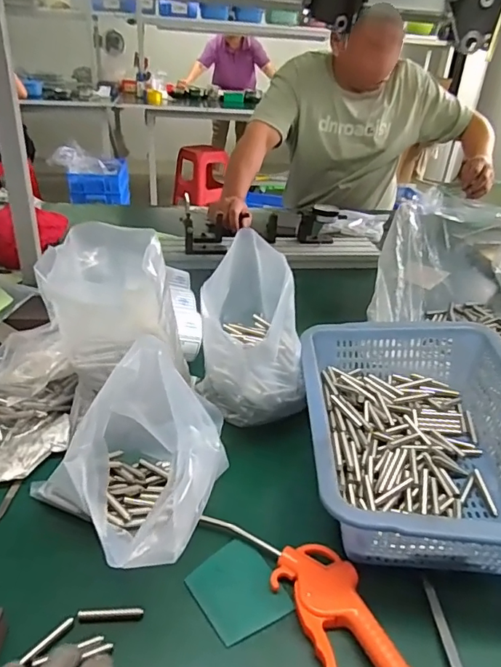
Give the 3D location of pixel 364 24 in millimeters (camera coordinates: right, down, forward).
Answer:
(295, -799, 1290)

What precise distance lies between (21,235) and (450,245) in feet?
2.42

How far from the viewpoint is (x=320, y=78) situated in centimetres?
145.2

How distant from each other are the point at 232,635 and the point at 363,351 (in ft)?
1.18

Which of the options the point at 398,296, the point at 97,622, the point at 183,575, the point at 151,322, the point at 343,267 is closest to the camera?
the point at 97,622

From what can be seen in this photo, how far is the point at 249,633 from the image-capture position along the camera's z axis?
0.38 metres

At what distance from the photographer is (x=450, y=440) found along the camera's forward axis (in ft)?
1.82

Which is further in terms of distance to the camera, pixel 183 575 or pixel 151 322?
pixel 151 322

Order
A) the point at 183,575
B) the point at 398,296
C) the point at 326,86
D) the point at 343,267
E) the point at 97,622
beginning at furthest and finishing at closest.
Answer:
the point at 326,86 > the point at 343,267 > the point at 398,296 > the point at 183,575 > the point at 97,622

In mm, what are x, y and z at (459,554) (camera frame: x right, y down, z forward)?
(170, 179, 405)

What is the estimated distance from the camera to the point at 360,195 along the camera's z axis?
1569 millimetres

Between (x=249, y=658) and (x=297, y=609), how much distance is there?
0.164 feet

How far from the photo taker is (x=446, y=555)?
0.41 metres

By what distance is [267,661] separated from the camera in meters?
0.36

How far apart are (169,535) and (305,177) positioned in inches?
55.03

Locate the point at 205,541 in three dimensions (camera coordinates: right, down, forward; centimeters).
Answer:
(-4.1, 18.8, 45.1)

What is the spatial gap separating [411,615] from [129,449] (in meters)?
0.29

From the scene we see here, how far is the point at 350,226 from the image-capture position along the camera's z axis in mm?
1198

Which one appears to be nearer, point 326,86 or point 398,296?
point 398,296

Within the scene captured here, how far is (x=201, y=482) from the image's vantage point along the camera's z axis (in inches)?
14.56

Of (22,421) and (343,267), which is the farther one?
(343,267)

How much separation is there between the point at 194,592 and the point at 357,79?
1369 millimetres

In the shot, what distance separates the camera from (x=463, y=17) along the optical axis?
0.46 metres
